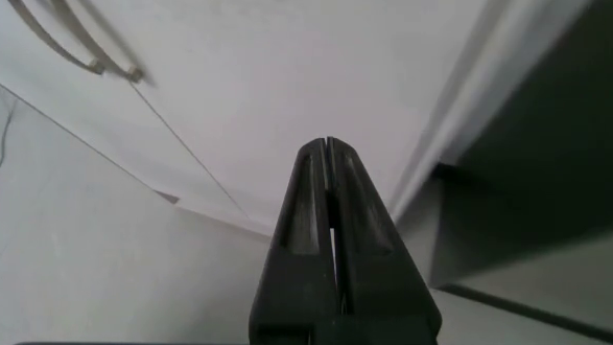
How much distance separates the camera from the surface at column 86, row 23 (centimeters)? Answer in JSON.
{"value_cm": 29.6}

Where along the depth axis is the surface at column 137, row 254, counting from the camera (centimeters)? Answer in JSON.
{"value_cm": 100.4}

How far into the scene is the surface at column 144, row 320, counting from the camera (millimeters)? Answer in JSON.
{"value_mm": 950}

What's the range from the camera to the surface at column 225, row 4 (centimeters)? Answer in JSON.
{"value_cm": 23.5}

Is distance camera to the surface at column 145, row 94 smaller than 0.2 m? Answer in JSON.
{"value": false}

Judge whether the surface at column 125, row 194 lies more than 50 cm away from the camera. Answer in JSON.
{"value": true}

